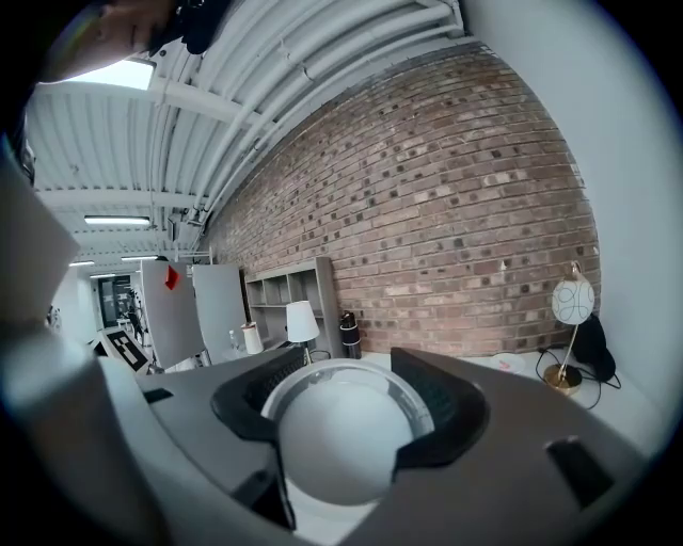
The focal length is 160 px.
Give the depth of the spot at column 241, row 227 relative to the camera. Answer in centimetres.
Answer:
Roughly 167.6 centimetres.
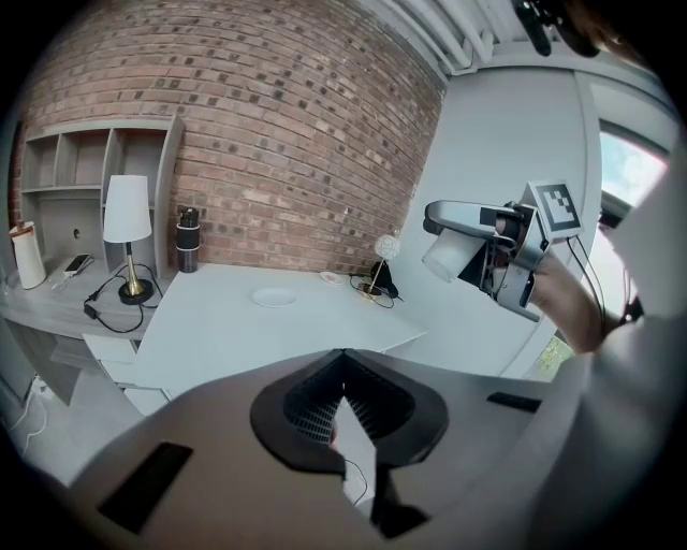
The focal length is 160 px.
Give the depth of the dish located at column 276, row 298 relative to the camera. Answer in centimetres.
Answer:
Roughly 60.5 centimetres.
